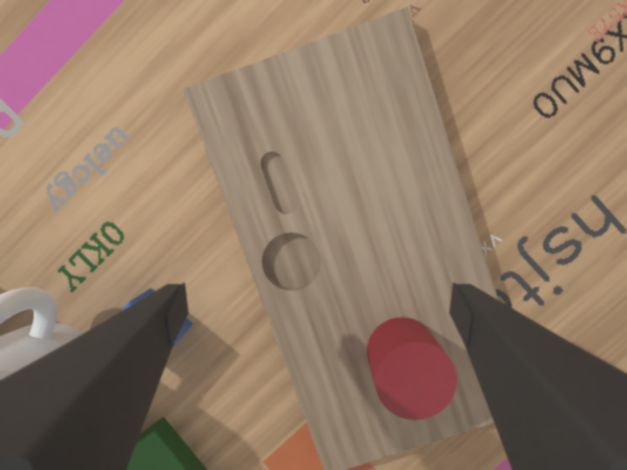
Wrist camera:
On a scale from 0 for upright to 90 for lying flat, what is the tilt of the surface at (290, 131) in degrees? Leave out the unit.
90
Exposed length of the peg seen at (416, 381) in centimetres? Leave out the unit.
3.7
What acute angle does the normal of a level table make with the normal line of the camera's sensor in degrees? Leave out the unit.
7
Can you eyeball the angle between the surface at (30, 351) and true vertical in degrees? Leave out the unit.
2
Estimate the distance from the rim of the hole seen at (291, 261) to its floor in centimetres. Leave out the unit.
0.7
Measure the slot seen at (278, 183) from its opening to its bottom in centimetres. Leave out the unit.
0.4
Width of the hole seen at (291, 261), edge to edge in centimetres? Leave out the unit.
3.0
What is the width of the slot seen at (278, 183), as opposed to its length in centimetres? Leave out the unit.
1.2
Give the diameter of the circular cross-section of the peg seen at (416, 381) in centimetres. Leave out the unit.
3.6
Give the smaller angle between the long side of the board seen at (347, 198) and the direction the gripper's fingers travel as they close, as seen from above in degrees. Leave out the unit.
71
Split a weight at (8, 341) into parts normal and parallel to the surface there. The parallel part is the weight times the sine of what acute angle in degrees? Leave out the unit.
88
